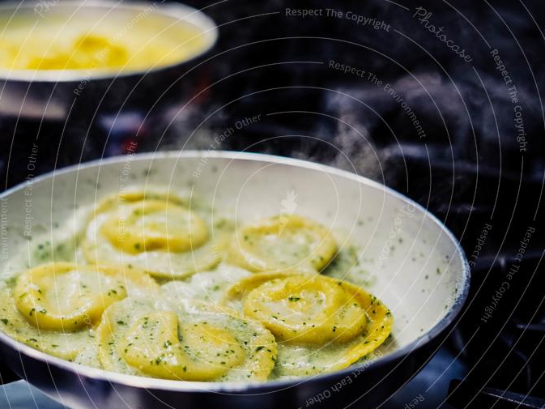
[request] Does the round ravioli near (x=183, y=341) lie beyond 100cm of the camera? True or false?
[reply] false
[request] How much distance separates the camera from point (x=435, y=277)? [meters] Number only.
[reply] 0.565
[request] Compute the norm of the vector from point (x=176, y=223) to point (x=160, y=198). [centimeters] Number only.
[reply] 3.9
